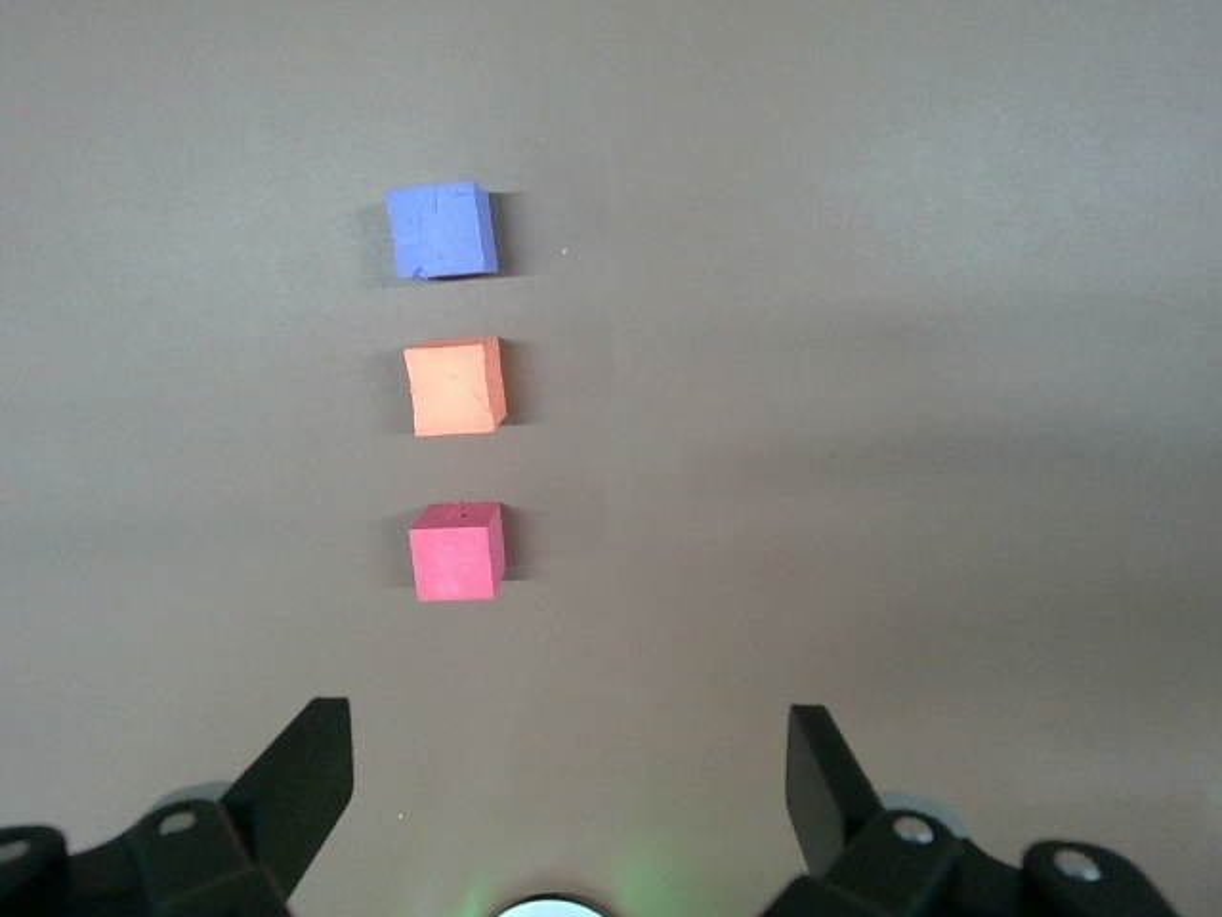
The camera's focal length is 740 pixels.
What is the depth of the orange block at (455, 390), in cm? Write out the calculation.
Physical size ≈ 6.5 cm
Endpoints: (452, 340), (459, 432)
Size in pixels = √((459 - 452)² + (432 - 340)²) = 92 px
Depth = focal length · physical size / size in pixels = 740 · 6.5 / 92 = 52.3 cm
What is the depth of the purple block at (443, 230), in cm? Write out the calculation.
Physical size ≈ 6.7 cm
Endpoints: (392, 237), (491, 224)
Size in pixels = √((491 - 392)² + (237 - 224)²) = 100 px
Depth = focal length · physical size / size in pixels = 740 · 6.7 / 100 = 49.6 cm
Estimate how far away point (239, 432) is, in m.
0.59
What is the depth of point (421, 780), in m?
0.68
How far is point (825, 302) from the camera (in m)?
0.57
